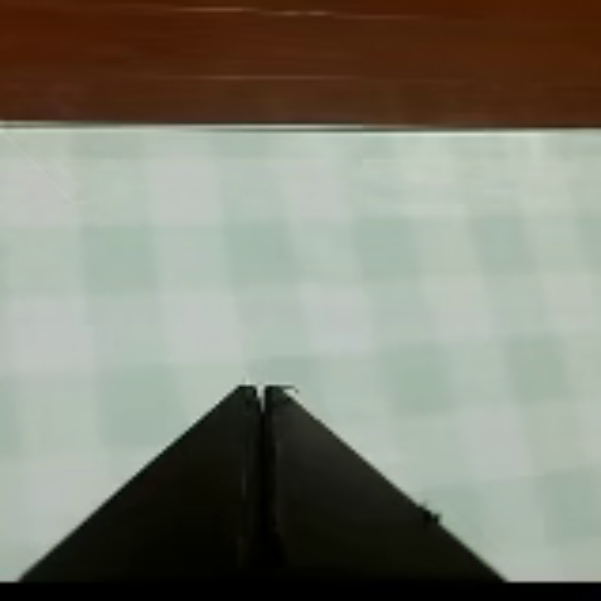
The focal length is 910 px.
Operator: what is distance of pixel (28, 311) to the camera
In centimeters, please. Round it.
Robot: 45
Operator: Determine the distance from pixel (500, 96) to pixel (553, 285). In centimeters, please. Round it.
Robot: 12
Operator: how far away is pixel (587, 206) from the camera in this shot
In centimeters, please. Round it.
Robot: 58
Operator: So how far away from us is pixel (240, 47) in this picture (centimeters)? Round it.
Robot: 42
Operator: What is the distance between the camera and pixel (542, 111) (centimeters)? Round it.
Robot: 55
Operator: How far away does pixel (500, 96) sit from the point where this was shot (centimeters)? Round it.
Robot: 52
Operator: Depth to pixel (553, 285), please. In centimeters, please. Round it.
Robot: 55
